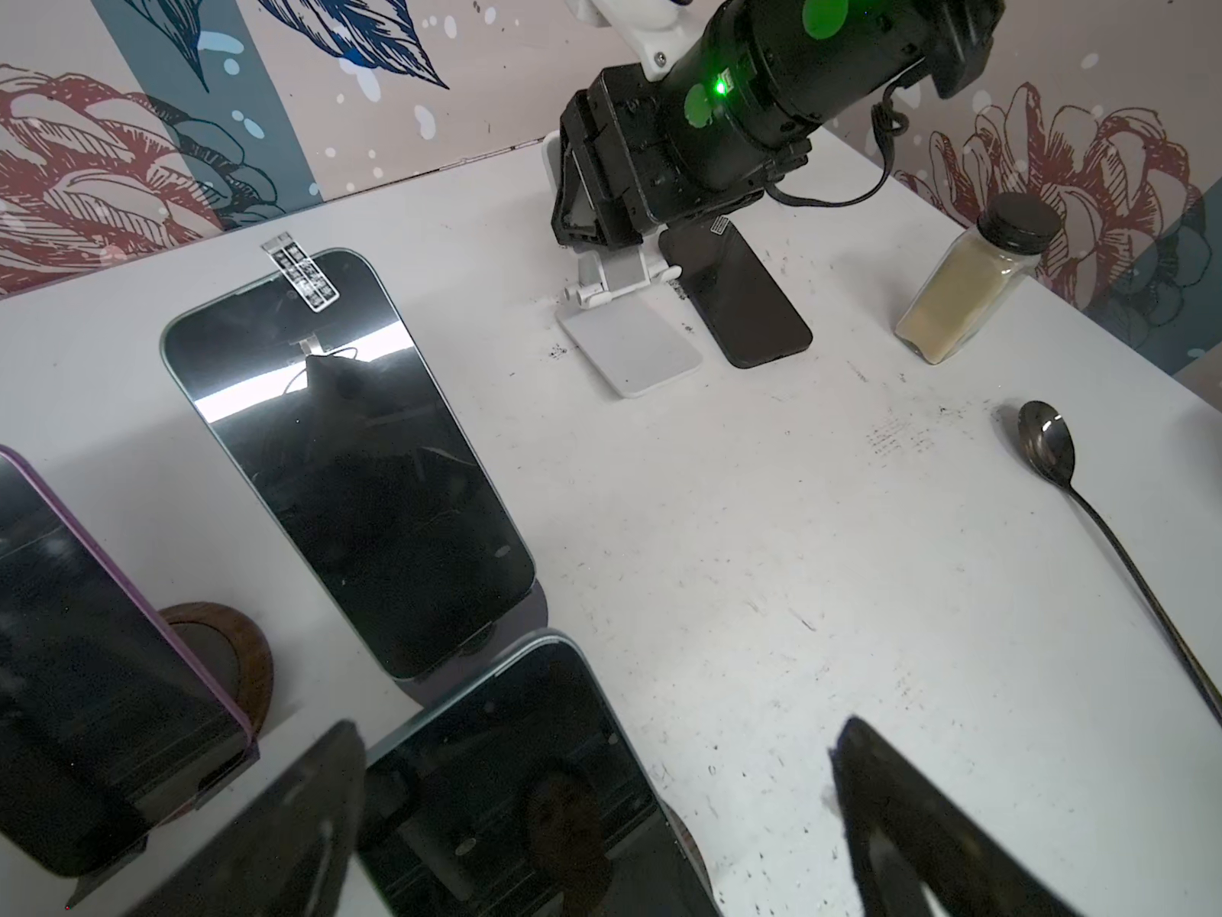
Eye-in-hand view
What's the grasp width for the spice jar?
Around 4.9 cm.

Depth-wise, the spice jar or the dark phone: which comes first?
The dark phone.

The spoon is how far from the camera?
Around 30.9 cm.

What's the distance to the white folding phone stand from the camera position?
Around 38.5 cm.

